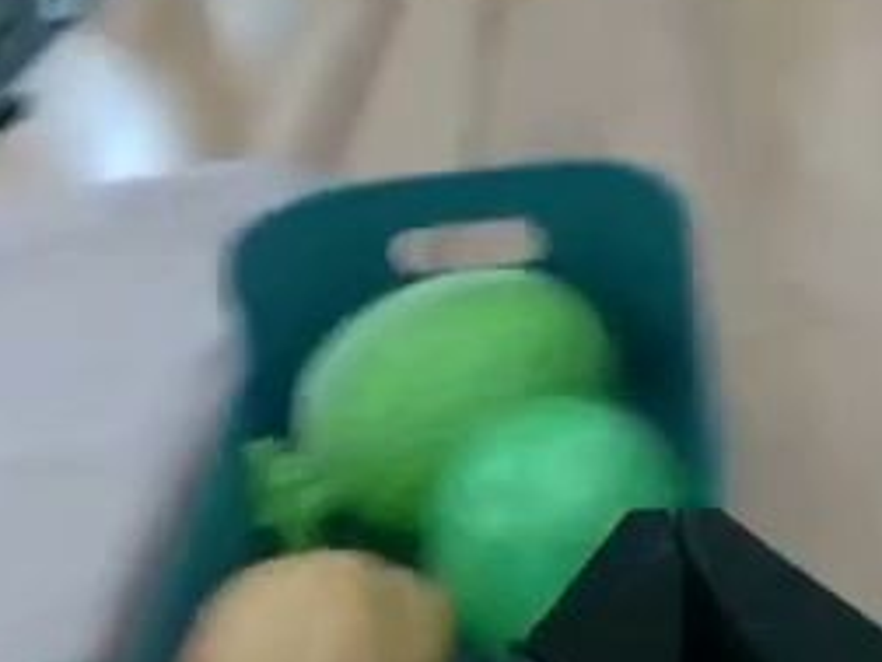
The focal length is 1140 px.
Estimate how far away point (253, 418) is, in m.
0.259
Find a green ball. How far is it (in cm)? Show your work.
Pixel: (572, 464)
Edge pixels: (447, 583), (637, 418)
Apparent size = √((637 − 447)² + (583 − 418)²) = 252 px
Physical size ≈ 4.5 cm
Depth = focal length × physical size ÷ apparent size = 1140 × 4.5 ÷ 252 = 20.4 cm
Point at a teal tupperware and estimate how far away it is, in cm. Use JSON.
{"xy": [309, 264], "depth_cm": 26.6}
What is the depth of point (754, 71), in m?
0.424
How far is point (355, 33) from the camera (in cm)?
51.7
